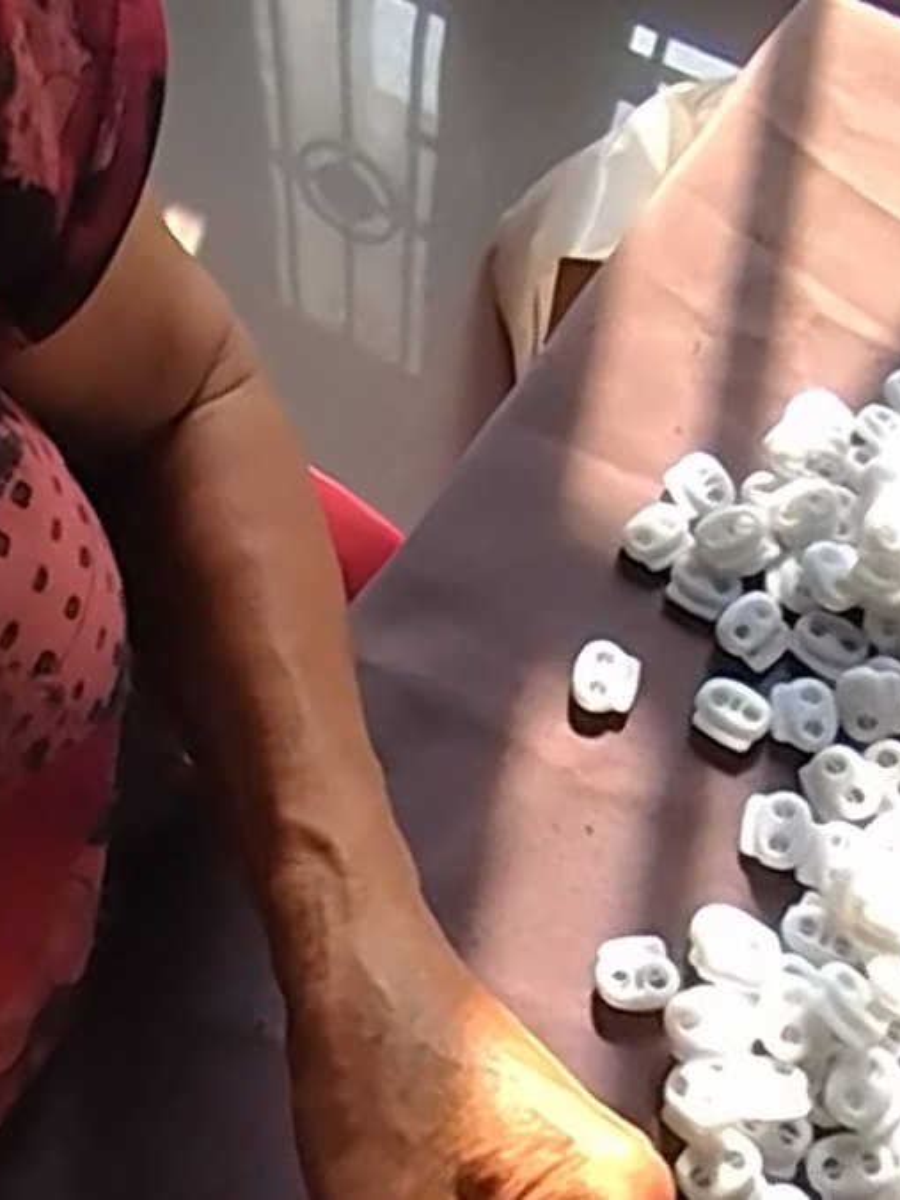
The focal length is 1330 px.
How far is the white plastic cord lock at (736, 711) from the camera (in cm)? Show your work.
Opposite edges: (697, 692), (766, 734)
True size ≈ 2.5 cm
Size in the image = sqrt((766 - 697)^2 + (734 - 692)^2) = 81 px
Distance from the camera = focal length * true size / size in the image = 1330 * 2.5 / 81 = 41.0 cm
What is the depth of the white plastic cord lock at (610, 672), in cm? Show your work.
Opposite edges: (604, 639), (604, 715)
True size ≈ 2.3 cm
Size in the image = 715 - 639 = 76 px
Distance from the camera = focal length * true size / size in the image = 1330 * 2.3 / 76 = 40.2 cm
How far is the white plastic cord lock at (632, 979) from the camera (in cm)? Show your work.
Opposite edges: (592, 975), (681, 975)
True size ≈ 2.5 cm
Size in the image = 681 - 592 = 89 px
Distance from the camera = focal length * true size / size in the image = 1330 * 2.5 / 89 = 37.4 cm
